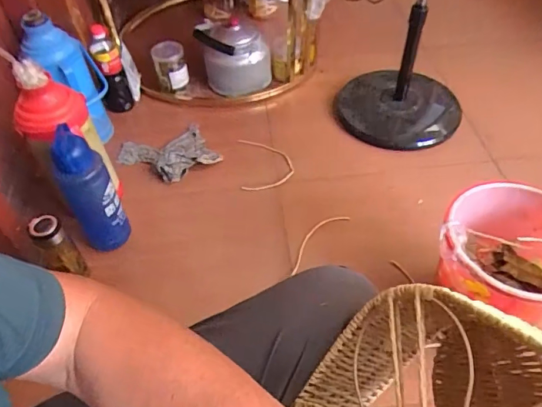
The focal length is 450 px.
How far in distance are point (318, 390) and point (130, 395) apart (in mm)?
208

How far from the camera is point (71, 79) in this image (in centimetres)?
107.1

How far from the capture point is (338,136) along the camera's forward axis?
1.310m

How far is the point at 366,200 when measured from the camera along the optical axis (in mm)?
1116

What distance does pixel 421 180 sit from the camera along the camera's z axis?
1153 millimetres

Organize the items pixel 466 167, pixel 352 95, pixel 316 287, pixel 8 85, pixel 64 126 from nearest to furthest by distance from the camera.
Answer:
pixel 316 287
pixel 64 126
pixel 8 85
pixel 466 167
pixel 352 95

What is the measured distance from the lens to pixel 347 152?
127.6cm

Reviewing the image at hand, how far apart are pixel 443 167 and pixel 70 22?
39.63 inches

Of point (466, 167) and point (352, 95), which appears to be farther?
point (352, 95)

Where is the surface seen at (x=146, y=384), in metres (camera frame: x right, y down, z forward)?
(-0.085, 0.123, 0.308)

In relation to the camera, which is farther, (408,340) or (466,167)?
(466,167)

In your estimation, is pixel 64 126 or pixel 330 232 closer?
pixel 64 126

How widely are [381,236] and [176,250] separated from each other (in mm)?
482

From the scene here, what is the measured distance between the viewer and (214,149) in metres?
1.223

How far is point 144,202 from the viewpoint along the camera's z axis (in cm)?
115.2

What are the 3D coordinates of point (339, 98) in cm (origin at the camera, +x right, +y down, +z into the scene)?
(20.0, -30.6, 131.8)

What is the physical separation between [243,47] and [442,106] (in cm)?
65.5

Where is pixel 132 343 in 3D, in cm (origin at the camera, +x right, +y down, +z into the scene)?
(-9.7, 9.8, 31.7)

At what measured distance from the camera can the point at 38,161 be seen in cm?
103.3

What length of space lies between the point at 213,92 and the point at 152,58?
0.197 m

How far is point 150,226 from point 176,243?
0.084 meters

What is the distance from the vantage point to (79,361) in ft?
1.050

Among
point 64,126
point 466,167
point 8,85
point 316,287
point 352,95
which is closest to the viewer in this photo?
point 316,287
